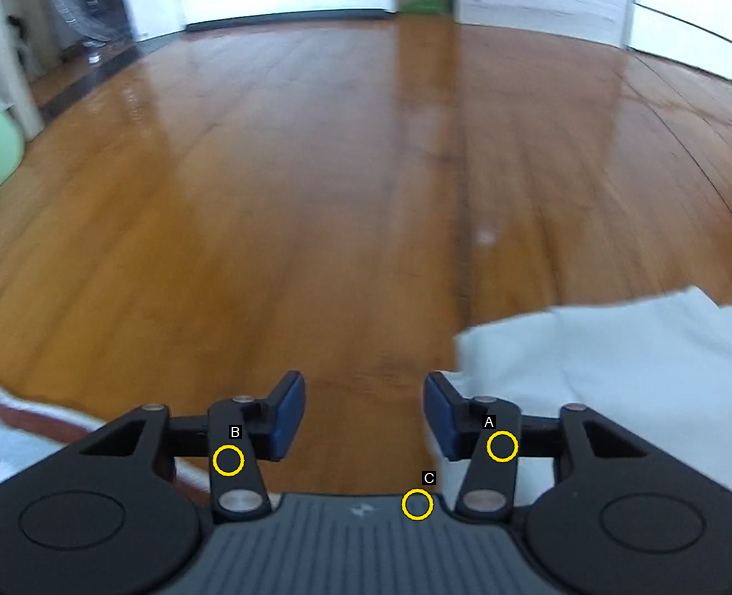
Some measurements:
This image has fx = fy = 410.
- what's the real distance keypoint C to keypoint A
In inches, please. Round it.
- ~1 inch.
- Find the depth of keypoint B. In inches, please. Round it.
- ~3 inches.
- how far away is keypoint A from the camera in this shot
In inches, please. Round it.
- ~3 inches.
